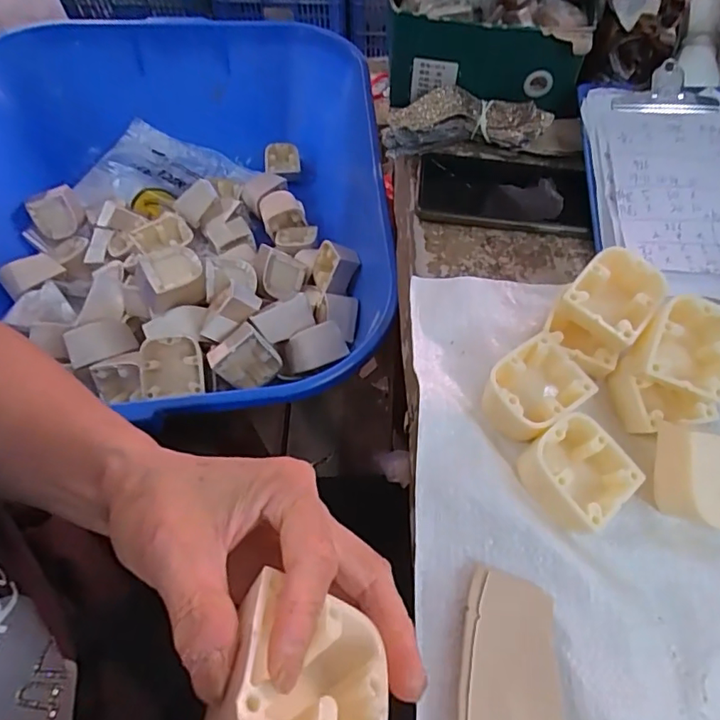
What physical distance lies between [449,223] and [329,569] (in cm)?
31.3

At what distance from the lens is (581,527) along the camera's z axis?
287 mm

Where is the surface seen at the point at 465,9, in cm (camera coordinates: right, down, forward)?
(9.7, -31.9, 46.2)

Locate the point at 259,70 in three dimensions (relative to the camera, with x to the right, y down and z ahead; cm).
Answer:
(-14.2, -42.1, 77.0)

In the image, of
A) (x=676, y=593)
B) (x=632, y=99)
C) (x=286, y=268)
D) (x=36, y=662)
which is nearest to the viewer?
(x=36, y=662)

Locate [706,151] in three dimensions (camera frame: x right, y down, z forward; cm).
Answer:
(30.3, -18.2, 42.9)

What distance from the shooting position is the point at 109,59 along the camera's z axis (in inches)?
30.46

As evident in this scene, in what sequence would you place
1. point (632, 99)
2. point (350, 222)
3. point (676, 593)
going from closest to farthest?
point (676, 593), point (632, 99), point (350, 222)

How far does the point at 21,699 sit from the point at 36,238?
24.06 inches

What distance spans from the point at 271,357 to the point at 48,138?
0.504m

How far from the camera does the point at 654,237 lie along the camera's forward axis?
39.3 cm

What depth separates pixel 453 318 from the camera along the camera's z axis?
37.6 centimetres

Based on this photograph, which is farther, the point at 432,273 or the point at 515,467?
the point at 432,273

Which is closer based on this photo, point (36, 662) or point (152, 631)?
point (36, 662)

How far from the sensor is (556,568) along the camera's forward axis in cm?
29.3

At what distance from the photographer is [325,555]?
0.196 m

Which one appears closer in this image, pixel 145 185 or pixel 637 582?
pixel 637 582

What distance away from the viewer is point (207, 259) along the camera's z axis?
1.834 feet

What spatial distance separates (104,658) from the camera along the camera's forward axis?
33.5 cm

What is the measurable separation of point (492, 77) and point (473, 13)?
58 millimetres

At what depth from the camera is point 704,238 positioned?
394 mm

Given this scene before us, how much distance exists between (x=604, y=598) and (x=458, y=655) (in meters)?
0.086
